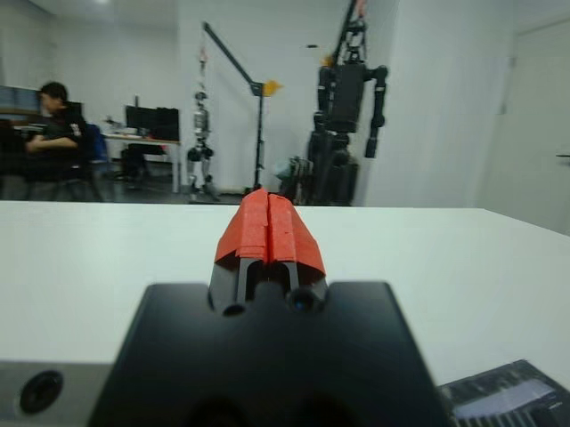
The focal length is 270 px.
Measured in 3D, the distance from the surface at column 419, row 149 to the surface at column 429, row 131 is 0.5 ft.
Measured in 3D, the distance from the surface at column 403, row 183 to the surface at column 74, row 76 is 13.4 ft.
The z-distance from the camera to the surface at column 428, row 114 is 7.1 ft.
